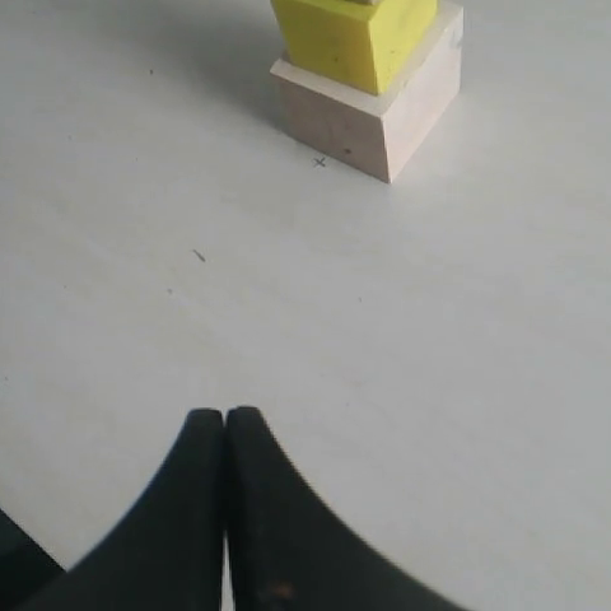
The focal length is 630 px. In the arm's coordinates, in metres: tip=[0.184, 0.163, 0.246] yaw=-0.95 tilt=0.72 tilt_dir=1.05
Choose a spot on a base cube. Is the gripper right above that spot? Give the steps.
Base cube: at (391, 121)
Where the gripper would land: (365, 467)
Gap right in the image: about 0.029 m
Gap up in the image: about 0.190 m
Image right, in the arm's axes = (cos(yaw), sin(yaw)) = (cos(-0.95), sin(-0.95)) = (0.582, -0.813)
Image up, in the arm's axes = (-sin(yaw), cos(yaw)) = (0.813, 0.582)
Move = gap right * image right + gap up * image up = 0.029 * (0.582, -0.813) + 0.190 * (0.813, 0.582) = (0.171, 0.087) m
Target = tip + move = (0.184, 0.163) + (0.171, 0.087) = (0.355, 0.250) m
Distance to move = sqrt(0.171^2 + 0.087^2) = 0.192 m
Lined up (within 0.02 m)? 0.192 >= 0.02, so no
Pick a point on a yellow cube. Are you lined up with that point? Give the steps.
Yellow cube: at (353, 38)
Where the gripper would land: (365, 467)
Gap right in the image: about 0.014 m
Gap up in the image: about 0.207 m
Image right, in the arm's axes = (cos(yaw), sin(yaw)) = (cos(-0.95), sin(-0.95)) = (0.582, -0.813)
Image up, in the arm's axes = (-sin(yaw), cos(yaw)) = (0.813, 0.582)
Move = gap right * image right + gap up * image up = 0.014 * (0.582, -0.813) + 0.207 * (0.813, 0.582) = (0.176, 0.109) m
Target = tip + move = (0.184, 0.163) + (0.176, 0.109) = (0.360, 0.272) m
Distance to move = sqrt(0.176^2 + 0.109^2) = 0.207 m
Lined up (within 0.02 m)? 0.207 >= 0.02, so no
